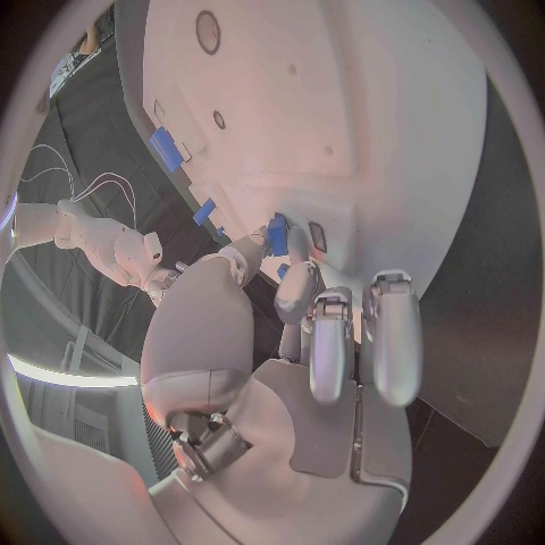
Looking at this photo, what's the depth of the point at (x=200, y=251)? No need to be exact.
101 cm

Based on this photo, what's the distance between the point at (x=214, y=214) and the point at (x=338, y=224)? No need to be exact.
24 cm

Tell me how far into the scene the point at (x=327, y=236) sits, measured from the camera. No need to be exact.
10 cm

distance from camera to the point at (x=308, y=170)? No need to be exact.
8 cm

How distant is the point at (x=308, y=170) from the point at (x=164, y=191)? No need to be exact.
103 cm

Tell me the distance between the camera and the point at (x=338, y=224). No need to be exact.
9 cm

depth from camera for the point at (x=184, y=204)
No need to be exact.
85 cm

Now find how far the point at (x=200, y=251) is from the point at (x=327, y=236). No need to be exact.
107 cm

